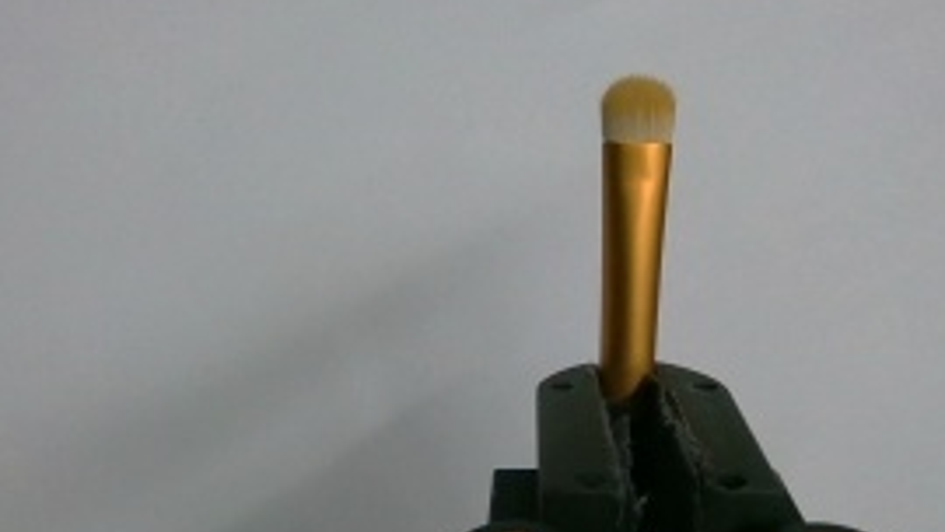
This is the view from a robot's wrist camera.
Query: What length does the brush at (638, 96) have?
Result: 41 mm
Query: Depth of the brush at (638, 96) from the viewer?
Result: 90 mm
